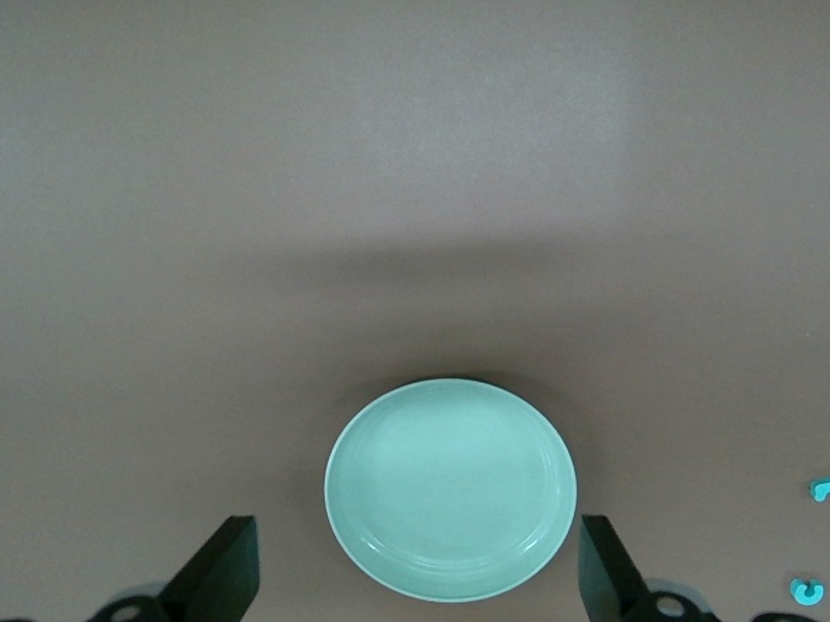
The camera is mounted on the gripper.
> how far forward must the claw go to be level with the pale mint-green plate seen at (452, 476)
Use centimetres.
27.5
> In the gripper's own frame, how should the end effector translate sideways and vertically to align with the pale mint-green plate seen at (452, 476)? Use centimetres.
right: 0.8, down: 8.9
